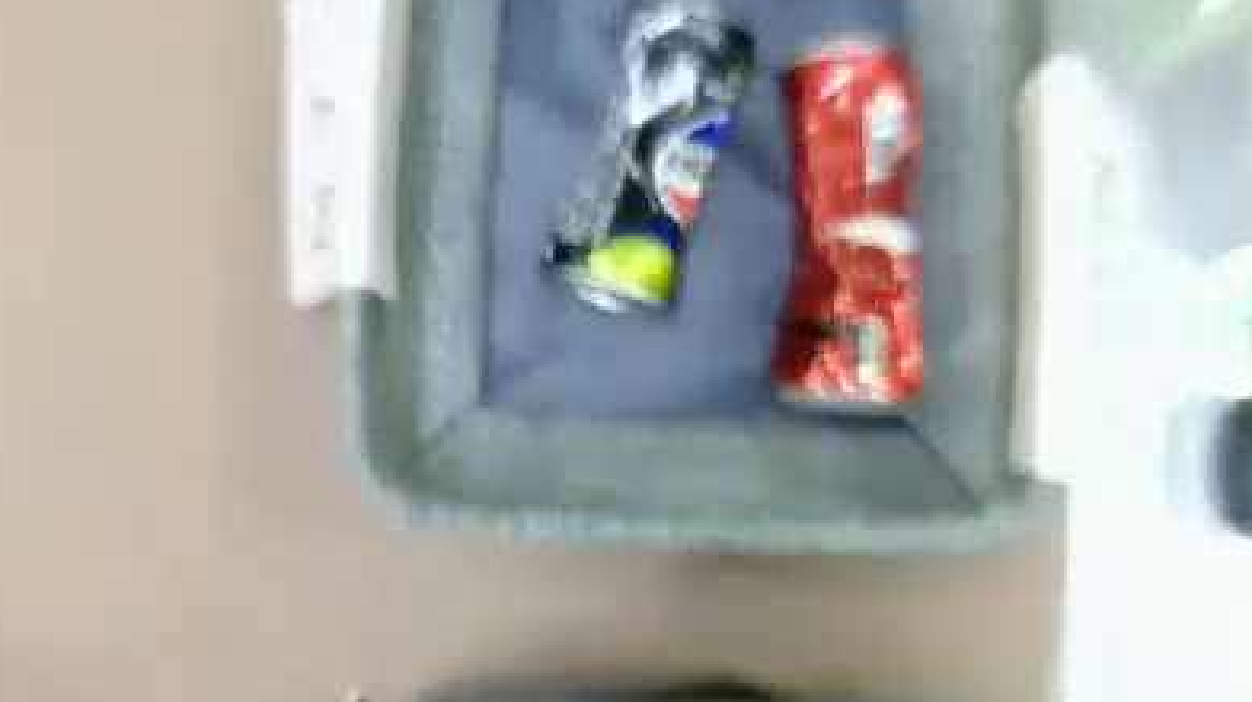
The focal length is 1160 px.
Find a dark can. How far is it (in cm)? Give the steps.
Position in the image: (621, 247)
Endpoints: (605, 136), (711, 172)
Size in pixels = sqrt((711 - 605)**2 + (172 - 136)**2) = 112 px
True size ~ 4.1 cm
Distance = focal length * true size / size in pixels = 1160 * 4.1 / 112 = 42.5 cm
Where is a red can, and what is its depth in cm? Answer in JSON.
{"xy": [847, 355], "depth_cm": 39.0}
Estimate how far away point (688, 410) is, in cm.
43.5
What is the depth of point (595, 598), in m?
0.444
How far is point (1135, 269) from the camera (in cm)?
55.8
